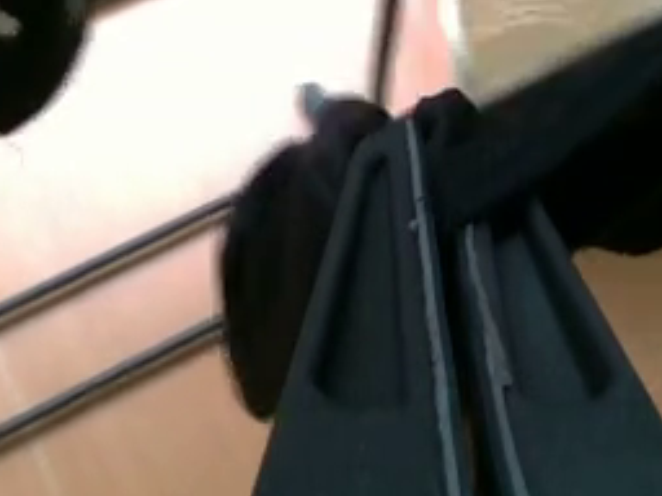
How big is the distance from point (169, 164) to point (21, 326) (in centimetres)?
34.0

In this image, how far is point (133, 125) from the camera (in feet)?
4.63

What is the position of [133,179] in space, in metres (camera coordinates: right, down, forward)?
(-0.322, -0.114, 1.384)

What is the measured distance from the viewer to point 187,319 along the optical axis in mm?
1315

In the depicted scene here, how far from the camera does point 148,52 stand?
1450 millimetres

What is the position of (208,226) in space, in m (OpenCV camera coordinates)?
(-0.194, -0.037, 1.345)

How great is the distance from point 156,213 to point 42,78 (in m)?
0.70

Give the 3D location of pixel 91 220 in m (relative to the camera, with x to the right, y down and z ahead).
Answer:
(-0.383, -0.046, 1.368)

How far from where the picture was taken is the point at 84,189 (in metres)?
1.38

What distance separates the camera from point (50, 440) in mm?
1264

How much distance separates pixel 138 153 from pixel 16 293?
0.950ft

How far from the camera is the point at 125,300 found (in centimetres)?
132.7

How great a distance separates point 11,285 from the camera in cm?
135.1

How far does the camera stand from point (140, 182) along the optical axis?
1.38 meters

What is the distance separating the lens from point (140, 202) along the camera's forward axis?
1374mm

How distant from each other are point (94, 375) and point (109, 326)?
76 millimetres

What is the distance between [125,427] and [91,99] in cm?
54.9

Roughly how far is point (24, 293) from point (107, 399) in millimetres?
210
